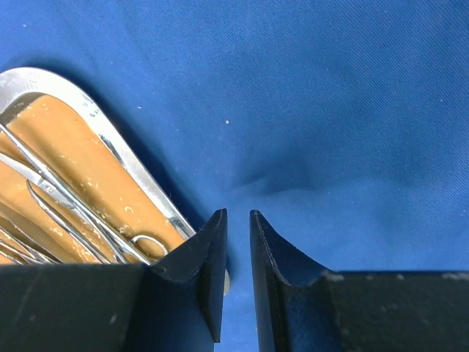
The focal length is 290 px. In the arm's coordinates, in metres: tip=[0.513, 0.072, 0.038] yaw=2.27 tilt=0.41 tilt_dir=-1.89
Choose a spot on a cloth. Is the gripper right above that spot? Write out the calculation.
Cloth: pixel (315, 114)
Going straight down, the gripper lands at: (247, 189)
Error right in the picture: about 0.034 m
Error up in the picture: about 0.048 m
Picture right, in the arm's axes = (cos(yaw), sin(yaw)) = (cos(2.27), sin(2.27)) = (-0.644, 0.765)
Picture up, in the arm's axes = (-sin(yaw), cos(yaw)) = (-0.765, -0.644)
Move = error right * picture right + error up * picture up = 0.034 * (-0.644, 0.765) + 0.048 * (-0.765, -0.644) = (-0.059, -0.005) m
Target = tip + move = (0.513, 0.072) + (-0.059, -0.005) = (0.454, 0.067) m
Distance to move = sqrt((-0.059)^2 + (-0.005)^2) = 0.059 m
Lined up (within 0.02 m)? 0.059 >= 0.02, so no
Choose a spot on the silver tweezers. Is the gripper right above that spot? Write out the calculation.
Silver tweezers: pixel (46, 179)
Going straight down, the gripper lands at: (247, 189)
Error right in the picture: about -0.132 m
Error up in the picture: about -0.003 m
Picture right, in the arm's axes = (cos(yaw), sin(yaw)) = (cos(2.27), sin(2.27)) = (-0.644, 0.765)
Picture up, in the arm's axes = (-sin(yaw), cos(yaw)) = (-0.765, -0.644)
Move = error right * picture right + error up * picture up = -0.132 * (-0.644, 0.765) + (-0.003) * (-0.765, -0.644) = (0.087, -0.099) m
Target = tip + move = (0.513, 0.072) + (0.087, -0.099) = (0.600, -0.027) m
Distance to move = sqrt(0.087^2 + (-0.099)^2) = 0.132 m
Lined up (within 0.02 m)? 0.132 >= 0.02, so no
